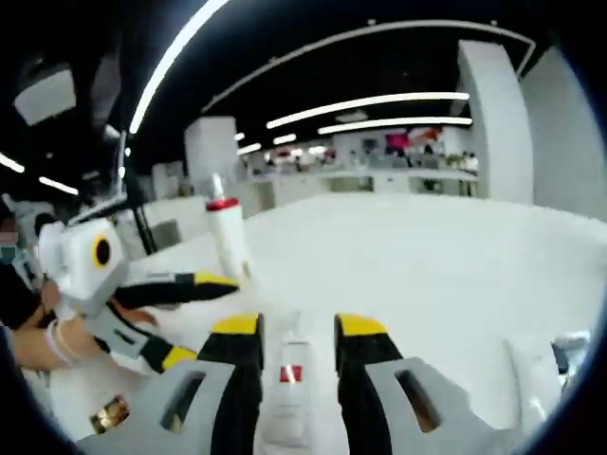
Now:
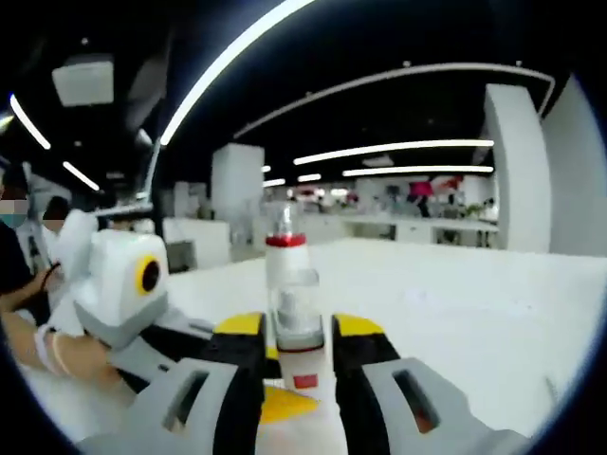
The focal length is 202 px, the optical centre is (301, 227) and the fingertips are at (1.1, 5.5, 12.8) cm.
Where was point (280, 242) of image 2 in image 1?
[216, 206]
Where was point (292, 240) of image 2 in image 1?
[226, 203]
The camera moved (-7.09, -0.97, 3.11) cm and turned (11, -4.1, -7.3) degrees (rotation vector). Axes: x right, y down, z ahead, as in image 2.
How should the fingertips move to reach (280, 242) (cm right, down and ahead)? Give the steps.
Match in image 1: (216, 206)
Lens distortion: too large to triangulate
Estimated depth ≈ 20.9 cm
Right of the camera = (x - centre x) · depth / focal length = (280 - 301) · 20.9 / 202 = -2.2 cm
Down from the camera = (y - centre y) · depth / focal length = (242 - 227) · 20.9 / 202 = 1.6 cm
Offset = (right, down, depth) - fingertips = (-2.2, 1.6, 20.9) - (1.1, 5.5, 12.8) = (-3.3, -3.9, 8.1) cm
Would closing now pinch that exact spot? no
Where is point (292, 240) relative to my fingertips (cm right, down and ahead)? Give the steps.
Match in image 1: (226, 203)
Lens distortion: too large to triangulate
Estimated depth ≈ 21.0 cm
Right of the camera = (x - centre x) · depth / focal length = (292 - 301) · 21.0 / 202 = -0.9 cm
Down from the camera = (y - centre y) · depth / focal length = (240 - 227) · 21.0 / 202 = 1.4 cm
Offset = (right, down, depth) - fingertips = (-0.9, 1.4, 21.0) - (1.1, 5.5, 12.8) = (-2.0, -4.1, 8.2) cm
Would closing now pinch that exact spot? no
